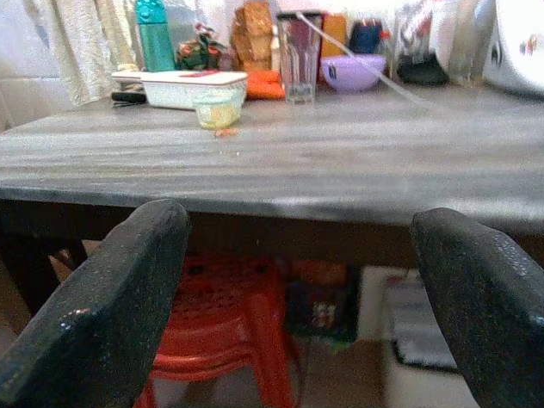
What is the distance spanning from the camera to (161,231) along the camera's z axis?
0.080 meters

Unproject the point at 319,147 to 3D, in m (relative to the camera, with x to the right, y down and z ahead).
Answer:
(0.057, -0.067, 0.415)

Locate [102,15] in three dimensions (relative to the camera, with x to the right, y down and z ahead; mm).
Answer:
(-435, -486, 888)

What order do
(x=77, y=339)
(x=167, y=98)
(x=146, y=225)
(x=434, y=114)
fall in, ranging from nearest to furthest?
(x=77, y=339) < (x=146, y=225) < (x=434, y=114) < (x=167, y=98)

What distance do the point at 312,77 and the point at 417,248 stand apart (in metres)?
0.582

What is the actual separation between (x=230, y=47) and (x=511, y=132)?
628mm

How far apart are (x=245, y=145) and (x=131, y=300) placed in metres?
0.387

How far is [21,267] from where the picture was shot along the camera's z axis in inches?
20.94

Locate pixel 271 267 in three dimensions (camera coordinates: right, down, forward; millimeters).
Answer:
(-1, 114, 631)

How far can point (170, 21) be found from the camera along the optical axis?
2.809ft

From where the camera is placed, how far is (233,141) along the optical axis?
1.504 feet

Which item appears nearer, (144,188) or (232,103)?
(144,188)

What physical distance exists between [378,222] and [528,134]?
26.2 centimetres

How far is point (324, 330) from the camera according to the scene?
101.9 cm

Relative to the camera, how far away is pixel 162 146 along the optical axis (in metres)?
0.459

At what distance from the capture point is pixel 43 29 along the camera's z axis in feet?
3.194

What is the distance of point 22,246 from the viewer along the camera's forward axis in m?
0.527

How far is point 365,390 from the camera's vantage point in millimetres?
877

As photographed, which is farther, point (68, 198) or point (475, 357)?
point (68, 198)

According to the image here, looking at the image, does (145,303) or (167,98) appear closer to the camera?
(145,303)

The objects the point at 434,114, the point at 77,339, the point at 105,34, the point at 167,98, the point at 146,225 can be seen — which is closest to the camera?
the point at 77,339

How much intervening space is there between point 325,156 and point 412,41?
54.3 centimetres

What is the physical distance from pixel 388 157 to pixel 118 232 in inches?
13.49
